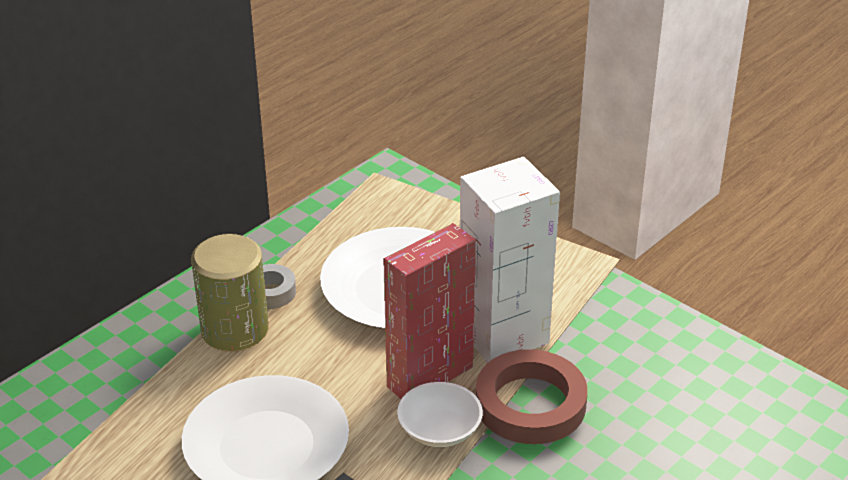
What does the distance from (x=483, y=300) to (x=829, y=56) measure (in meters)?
2.313

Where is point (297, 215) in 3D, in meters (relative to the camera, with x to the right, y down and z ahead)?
(-0.155, -0.030, 1.718)

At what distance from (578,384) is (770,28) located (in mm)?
2397

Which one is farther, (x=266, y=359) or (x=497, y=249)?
(x=266, y=359)

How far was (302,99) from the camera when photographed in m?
3.363

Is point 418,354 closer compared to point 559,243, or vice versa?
point 418,354

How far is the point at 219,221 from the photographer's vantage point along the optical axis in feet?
6.745

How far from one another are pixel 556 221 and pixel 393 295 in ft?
0.606

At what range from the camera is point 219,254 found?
4.851 ft

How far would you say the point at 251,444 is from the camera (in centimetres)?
140.9

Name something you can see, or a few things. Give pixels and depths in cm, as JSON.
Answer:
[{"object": "plate", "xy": [265, 431], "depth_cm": 142.3}, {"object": "box", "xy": [511, 255], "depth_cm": 142.2}]

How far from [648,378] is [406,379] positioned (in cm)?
26.2

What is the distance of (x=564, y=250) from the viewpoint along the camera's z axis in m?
1.658

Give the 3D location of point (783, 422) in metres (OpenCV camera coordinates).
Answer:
(0.368, 0.187, 1.439)

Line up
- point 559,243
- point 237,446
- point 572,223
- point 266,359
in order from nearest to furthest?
1. point 237,446
2. point 266,359
3. point 559,243
4. point 572,223

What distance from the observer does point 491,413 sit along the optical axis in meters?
1.414

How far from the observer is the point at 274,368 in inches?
59.10

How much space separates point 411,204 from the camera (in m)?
1.730
